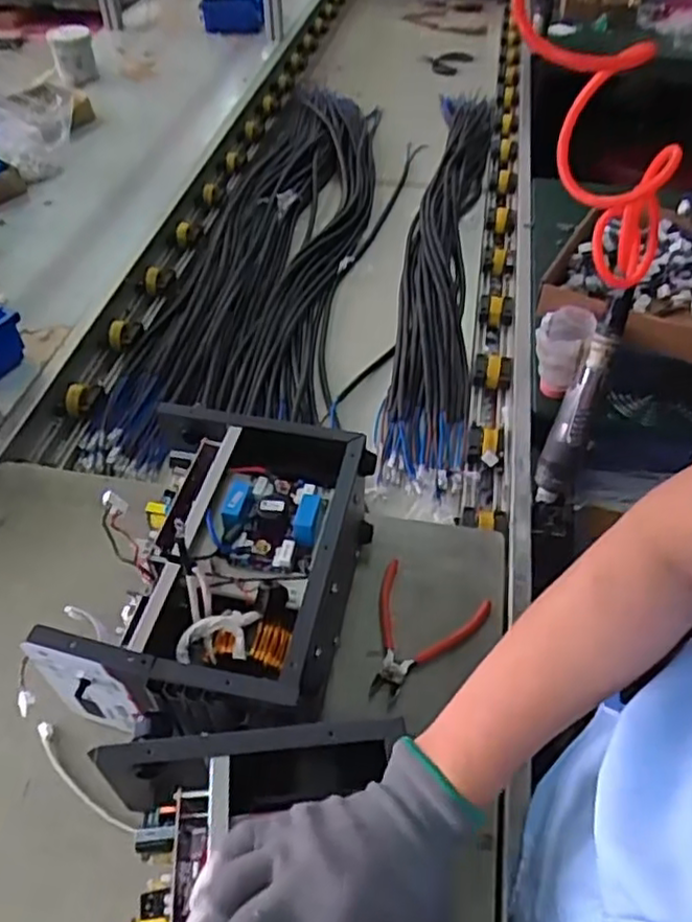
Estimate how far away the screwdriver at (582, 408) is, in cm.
73.9
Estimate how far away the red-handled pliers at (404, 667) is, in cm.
67.7
